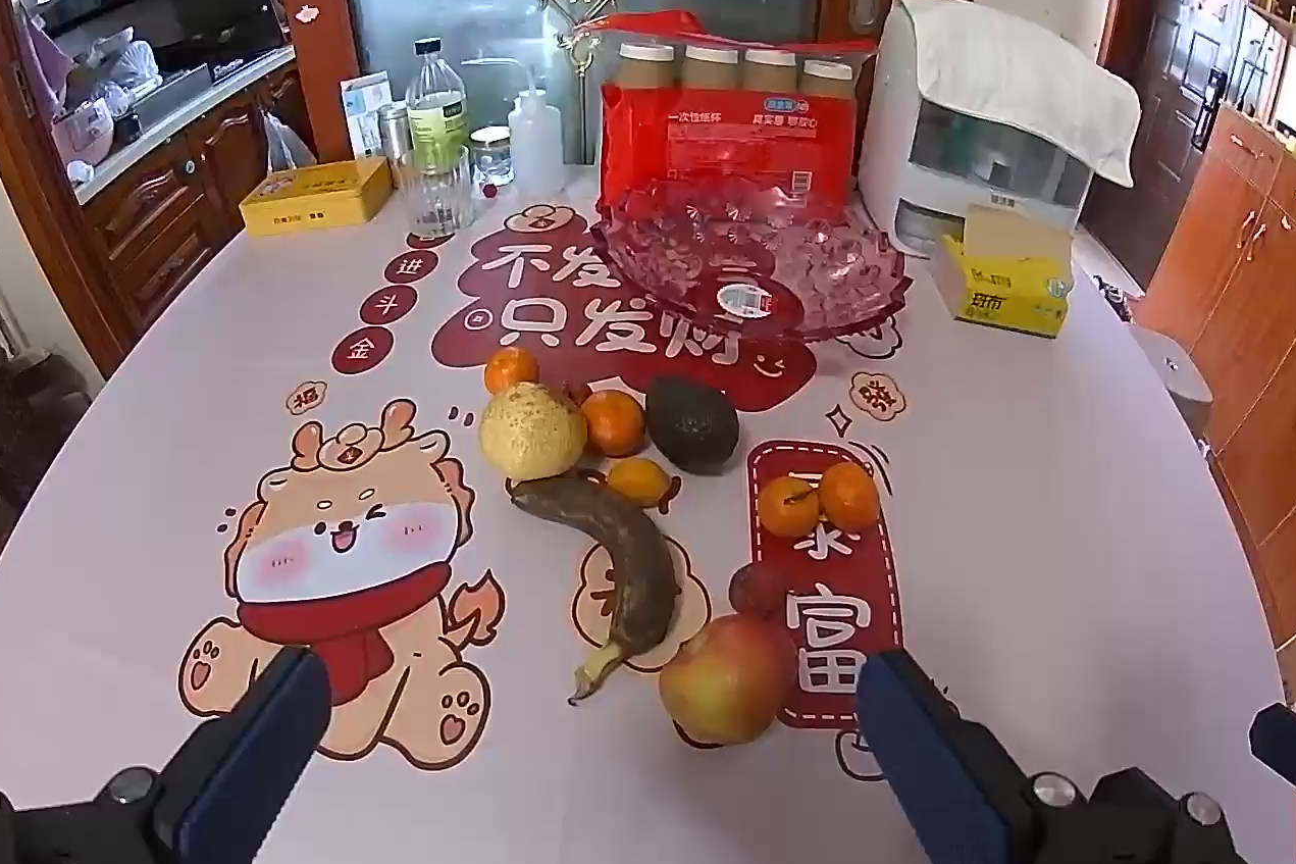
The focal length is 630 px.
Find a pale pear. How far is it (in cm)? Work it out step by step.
Location: (533, 425)
Edges: (480, 442), (583, 419)
Apparent size = sqrt((583 - 480)^2 + (442 - 419)^2) = 106 px
Actual size ≈ 6.5 cm
Depth = focal length * actual size / apparent size = 630 * 6.5 / 106 = 38.6 cm
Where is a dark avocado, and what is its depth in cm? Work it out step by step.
Location: (689, 425)
Edges: (646, 402), (736, 447)
Apparent size = sqrt((736 - 646)^2 + (447 - 402)^2) = 101 px
Actual size ≈ 6.6 cm
Depth = focal length * actual size / apparent size = 630 * 6.6 / 101 = 41.2 cm
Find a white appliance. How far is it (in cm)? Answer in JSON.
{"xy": [989, 121], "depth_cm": 46.5}
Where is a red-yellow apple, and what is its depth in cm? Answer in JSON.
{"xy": [729, 677], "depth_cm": 27.4}
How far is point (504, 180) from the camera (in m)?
0.708
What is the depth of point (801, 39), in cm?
61.0
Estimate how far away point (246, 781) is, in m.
0.076
